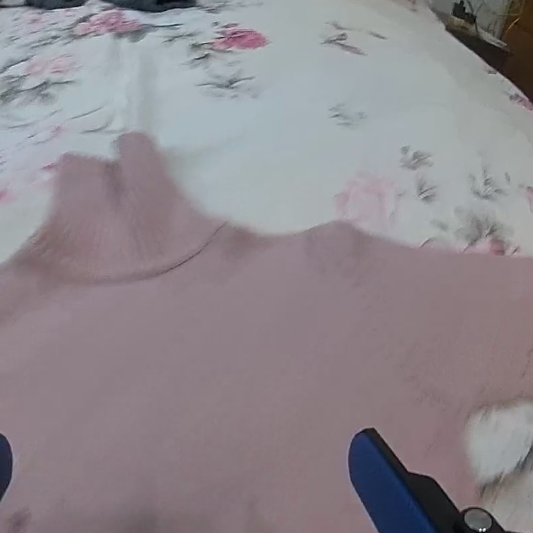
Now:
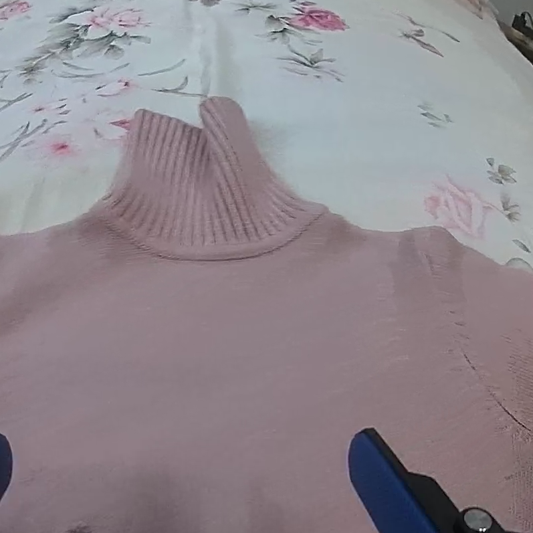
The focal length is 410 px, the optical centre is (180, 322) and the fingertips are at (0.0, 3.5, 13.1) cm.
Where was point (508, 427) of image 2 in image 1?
[432, 397]
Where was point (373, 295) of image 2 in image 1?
[276, 292]
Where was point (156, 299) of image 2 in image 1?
[80, 317]
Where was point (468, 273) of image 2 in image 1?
[376, 260]
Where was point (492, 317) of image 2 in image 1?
[404, 296]
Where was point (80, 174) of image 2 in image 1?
[16, 217]
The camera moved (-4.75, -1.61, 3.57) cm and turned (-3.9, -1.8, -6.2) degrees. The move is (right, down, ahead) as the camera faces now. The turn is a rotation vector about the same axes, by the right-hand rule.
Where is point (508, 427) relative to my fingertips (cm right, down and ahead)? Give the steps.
Match in image 1: (432, 397)
Lens distortion: too large to triangulate
Depth by eye: about 19.7 cm
Right of the camera: about 21.4 cm
Down from the camera: about 6.9 cm
From the fingertips = (right, down, depth) - fingertips = (21.4, 6.9, 19.7) - (0.0, 3.5, 13.1) = (21.4, 3.4, 6.6) cm
Would closing now pinch that exact spot? no
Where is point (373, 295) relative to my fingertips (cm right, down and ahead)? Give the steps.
Match in image 1: (276, 292)
Lens distortion: too large to triangulate
Depth by eye: about 25.6 cm
Right of the camera: about 13.1 cm
Down from the camera: about -1.8 cm
From the fingertips = (right, down, depth) - fingertips = (13.1, -1.8, 25.6) - (0.0, 3.5, 13.1) = (13.1, -5.3, 12.5) cm
Would closing now pinch that exact spot? no
